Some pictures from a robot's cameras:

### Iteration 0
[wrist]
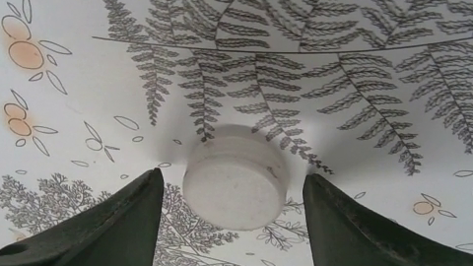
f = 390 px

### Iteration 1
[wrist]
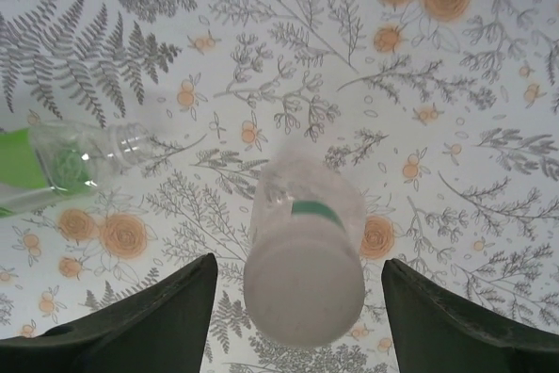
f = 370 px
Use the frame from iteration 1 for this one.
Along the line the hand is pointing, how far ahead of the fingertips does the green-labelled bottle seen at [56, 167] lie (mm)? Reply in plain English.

106mm or so.


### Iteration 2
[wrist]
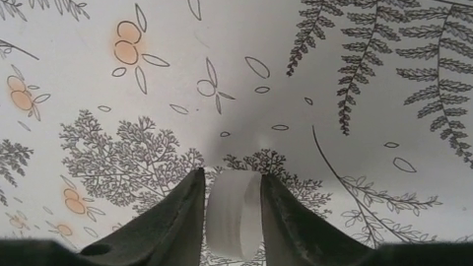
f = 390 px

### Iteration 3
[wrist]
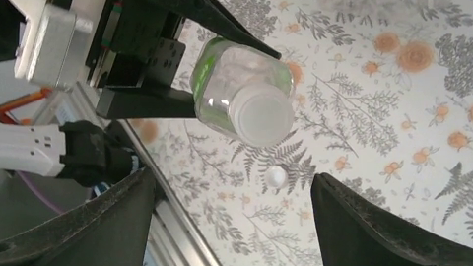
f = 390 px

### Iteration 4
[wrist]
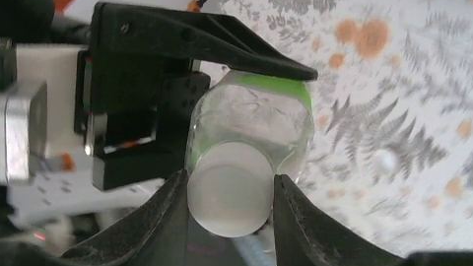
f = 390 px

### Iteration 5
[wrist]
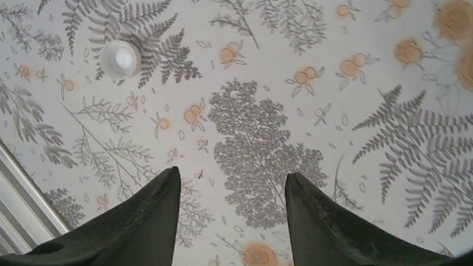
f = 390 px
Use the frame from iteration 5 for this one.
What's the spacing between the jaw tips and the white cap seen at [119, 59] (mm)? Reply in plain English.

The gap is 203mm.

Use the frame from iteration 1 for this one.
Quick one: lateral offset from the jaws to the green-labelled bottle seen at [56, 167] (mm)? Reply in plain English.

Something like 168mm left.

